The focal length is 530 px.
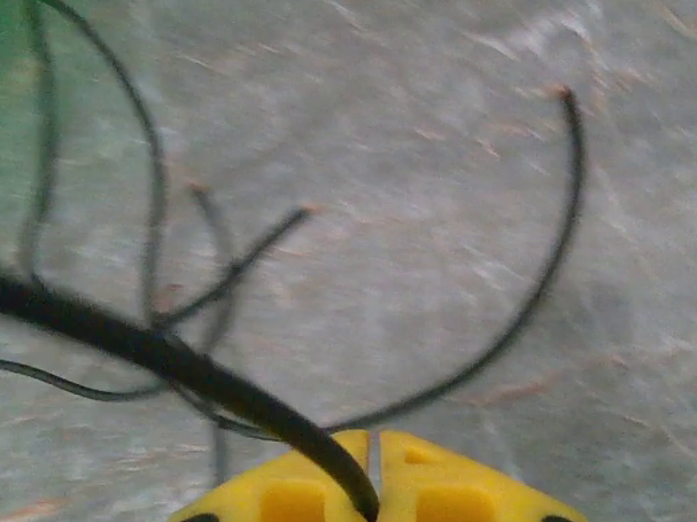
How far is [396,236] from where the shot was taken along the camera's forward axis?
15.1cm

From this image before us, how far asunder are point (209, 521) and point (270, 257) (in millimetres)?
108

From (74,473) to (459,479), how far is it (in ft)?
0.541

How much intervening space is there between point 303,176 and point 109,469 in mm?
119

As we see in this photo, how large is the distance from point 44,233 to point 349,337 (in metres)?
0.131

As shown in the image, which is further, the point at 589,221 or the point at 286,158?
the point at 286,158

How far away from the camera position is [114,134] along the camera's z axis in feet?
0.649

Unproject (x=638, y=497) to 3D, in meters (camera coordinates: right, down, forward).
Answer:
(0.069, 0.056, 0.120)

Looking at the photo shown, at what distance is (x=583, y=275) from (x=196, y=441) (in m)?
0.127

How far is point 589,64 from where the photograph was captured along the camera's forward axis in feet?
0.446

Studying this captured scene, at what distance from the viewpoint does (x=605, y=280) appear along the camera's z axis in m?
0.128

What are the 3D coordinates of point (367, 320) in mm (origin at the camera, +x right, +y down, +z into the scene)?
(6, 17, 151)

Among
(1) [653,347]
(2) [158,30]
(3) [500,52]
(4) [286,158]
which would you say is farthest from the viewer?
(2) [158,30]

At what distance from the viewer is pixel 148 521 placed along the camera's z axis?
172mm

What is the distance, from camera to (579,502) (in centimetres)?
12.5

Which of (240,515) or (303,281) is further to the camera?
(303,281)

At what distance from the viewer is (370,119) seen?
0.159m

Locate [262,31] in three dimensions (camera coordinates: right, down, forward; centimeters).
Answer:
(-2.9, -7.7, 17.8)

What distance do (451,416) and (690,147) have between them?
92mm

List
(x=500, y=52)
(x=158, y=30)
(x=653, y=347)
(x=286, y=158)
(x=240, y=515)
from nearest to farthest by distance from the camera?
(x=240, y=515) → (x=653, y=347) → (x=500, y=52) → (x=286, y=158) → (x=158, y=30)

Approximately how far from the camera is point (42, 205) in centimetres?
20.8

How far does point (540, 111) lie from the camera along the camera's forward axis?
13.9cm

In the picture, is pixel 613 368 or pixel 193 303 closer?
pixel 613 368
